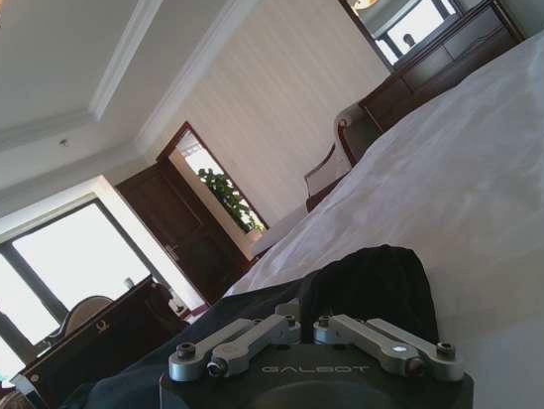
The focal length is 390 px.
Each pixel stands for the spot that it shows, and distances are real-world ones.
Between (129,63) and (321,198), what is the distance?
8.711ft

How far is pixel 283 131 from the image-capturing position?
435.2cm

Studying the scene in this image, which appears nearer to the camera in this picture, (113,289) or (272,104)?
(272,104)

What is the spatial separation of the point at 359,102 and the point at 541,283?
3.271 m

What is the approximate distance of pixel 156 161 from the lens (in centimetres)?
564.5

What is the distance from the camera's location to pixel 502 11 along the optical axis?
2.538 metres

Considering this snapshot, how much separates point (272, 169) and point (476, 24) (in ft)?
8.404

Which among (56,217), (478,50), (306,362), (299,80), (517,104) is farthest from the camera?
(56,217)

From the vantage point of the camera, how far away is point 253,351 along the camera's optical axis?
130 mm

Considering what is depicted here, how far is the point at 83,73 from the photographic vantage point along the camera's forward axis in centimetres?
362.5

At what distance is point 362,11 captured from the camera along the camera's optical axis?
339.1 cm

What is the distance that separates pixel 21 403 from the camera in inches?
132.51

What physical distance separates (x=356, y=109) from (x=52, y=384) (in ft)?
10.126

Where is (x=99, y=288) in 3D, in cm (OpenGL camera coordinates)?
(-225.0, -109.7, -507.5)

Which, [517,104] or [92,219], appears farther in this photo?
[92,219]

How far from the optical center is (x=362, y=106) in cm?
329.3

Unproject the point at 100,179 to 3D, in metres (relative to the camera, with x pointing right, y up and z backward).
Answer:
(-2.256, 0.331, -5.184)

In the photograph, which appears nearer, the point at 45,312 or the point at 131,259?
the point at 45,312

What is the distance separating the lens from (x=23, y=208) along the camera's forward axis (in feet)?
14.295

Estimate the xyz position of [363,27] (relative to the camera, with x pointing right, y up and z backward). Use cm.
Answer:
(79.7, 154.3, -341.3)

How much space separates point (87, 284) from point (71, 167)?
1.502 meters

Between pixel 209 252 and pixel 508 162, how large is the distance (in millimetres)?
5207

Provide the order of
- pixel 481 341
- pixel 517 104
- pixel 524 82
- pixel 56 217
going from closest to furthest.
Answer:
pixel 481 341 → pixel 517 104 → pixel 524 82 → pixel 56 217
